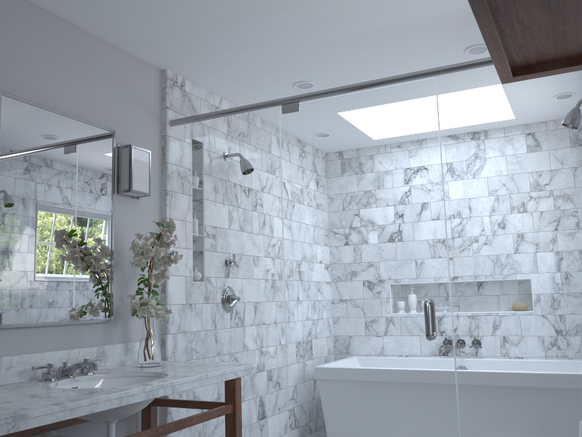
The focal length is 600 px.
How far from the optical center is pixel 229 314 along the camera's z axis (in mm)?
6131

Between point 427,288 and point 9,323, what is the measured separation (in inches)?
204

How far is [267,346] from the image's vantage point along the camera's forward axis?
6144 millimetres

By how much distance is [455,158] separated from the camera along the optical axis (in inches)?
295

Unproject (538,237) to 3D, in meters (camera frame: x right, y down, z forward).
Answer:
(2.76, 0.21, 6.70)

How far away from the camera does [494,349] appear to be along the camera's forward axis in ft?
20.4

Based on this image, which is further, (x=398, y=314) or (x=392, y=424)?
(x=398, y=314)

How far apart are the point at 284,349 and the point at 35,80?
4260mm

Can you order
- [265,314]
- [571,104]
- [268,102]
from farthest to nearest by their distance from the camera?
[571,104] → [265,314] → [268,102]

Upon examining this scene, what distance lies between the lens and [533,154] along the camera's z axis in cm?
725

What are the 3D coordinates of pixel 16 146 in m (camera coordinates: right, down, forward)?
(-1.16, -0.30, 2.51)

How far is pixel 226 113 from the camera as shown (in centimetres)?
330

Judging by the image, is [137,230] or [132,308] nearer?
[132,308]

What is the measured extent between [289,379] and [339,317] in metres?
1.12

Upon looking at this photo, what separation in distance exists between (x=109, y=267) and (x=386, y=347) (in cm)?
428

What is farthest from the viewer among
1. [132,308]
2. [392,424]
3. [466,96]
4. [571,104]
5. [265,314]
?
[466,96]

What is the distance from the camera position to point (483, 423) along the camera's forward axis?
529 cm

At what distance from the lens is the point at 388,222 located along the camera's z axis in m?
7.32

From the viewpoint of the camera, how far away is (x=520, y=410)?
5281mm

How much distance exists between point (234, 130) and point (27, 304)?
17.5 ft

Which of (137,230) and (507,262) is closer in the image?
(137,230)

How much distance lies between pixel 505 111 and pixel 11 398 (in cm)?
684

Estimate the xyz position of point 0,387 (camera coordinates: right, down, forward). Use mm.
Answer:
(-1123, 653, 2290)
